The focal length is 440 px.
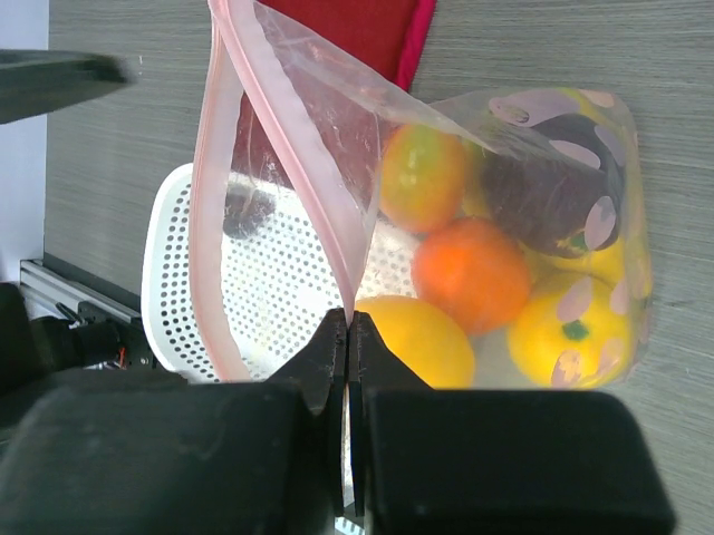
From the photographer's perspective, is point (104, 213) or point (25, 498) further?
point (104, 213)

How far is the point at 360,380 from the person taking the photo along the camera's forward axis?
85 mm

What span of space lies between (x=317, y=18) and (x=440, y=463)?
46.1 cm

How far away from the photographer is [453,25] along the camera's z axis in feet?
1.263

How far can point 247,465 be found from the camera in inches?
1.26

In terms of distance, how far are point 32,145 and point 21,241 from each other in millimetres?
182

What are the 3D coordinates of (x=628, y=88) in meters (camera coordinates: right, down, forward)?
(0.204, -0.135, 0.326)

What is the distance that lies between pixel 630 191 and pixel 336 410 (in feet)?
1.119

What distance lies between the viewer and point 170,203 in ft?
1.576

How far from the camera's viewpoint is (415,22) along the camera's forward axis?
0.385 metres

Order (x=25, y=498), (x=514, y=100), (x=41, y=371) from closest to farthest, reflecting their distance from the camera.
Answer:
(x=25, y=498) < (x=41, y=371) < (x=514, y=100)

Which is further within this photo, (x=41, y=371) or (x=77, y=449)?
(x=41, y=371)

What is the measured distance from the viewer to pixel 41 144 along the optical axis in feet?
2.439

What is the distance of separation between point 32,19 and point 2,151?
0.732 ft

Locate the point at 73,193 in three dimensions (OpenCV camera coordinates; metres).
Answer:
(-0.470, -0.121, 0.711)

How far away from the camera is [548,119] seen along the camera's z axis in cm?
35.2

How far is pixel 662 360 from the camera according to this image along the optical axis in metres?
0.333
